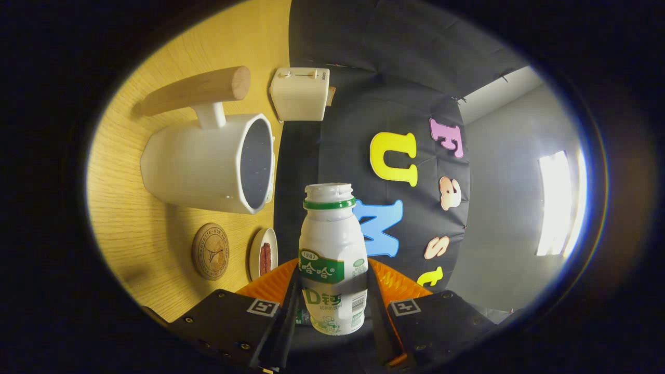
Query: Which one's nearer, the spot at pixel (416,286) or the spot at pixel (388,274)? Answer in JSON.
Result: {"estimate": "spot at pixel (416,286)"}
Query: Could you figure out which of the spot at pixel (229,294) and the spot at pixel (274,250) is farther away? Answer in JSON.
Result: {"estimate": "spot at pixel (274,250)"}
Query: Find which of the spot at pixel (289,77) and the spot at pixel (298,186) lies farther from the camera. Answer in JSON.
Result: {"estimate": "spot at pixel (298,186)"}
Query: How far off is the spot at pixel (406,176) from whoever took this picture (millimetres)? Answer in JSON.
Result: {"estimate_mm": 798}
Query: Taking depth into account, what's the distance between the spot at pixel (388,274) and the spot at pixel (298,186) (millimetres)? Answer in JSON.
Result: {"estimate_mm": 655}
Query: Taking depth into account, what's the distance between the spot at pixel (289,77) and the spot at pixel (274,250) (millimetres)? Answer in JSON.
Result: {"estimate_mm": 517}
